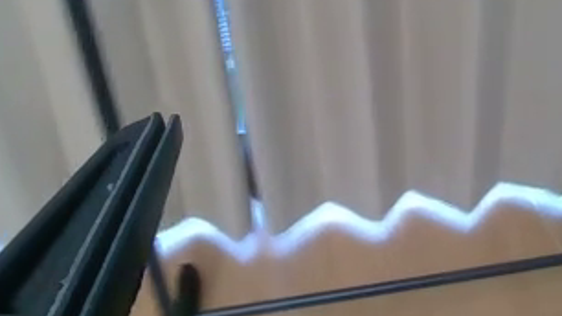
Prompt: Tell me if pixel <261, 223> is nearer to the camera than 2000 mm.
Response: yes

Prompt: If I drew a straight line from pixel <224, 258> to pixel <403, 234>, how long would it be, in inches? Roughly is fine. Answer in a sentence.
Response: Measured point to point, pixel <224, 258> and pixel <403, 234> are 13 in apart.

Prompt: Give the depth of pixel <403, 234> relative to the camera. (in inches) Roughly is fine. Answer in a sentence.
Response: The estimated depth of pixel <403, 234> from the camera is 44 in.

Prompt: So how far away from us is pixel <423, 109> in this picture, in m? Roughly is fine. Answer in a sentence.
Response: In this image, the depth of pixel <423, 109> is roughly 1.01 m.

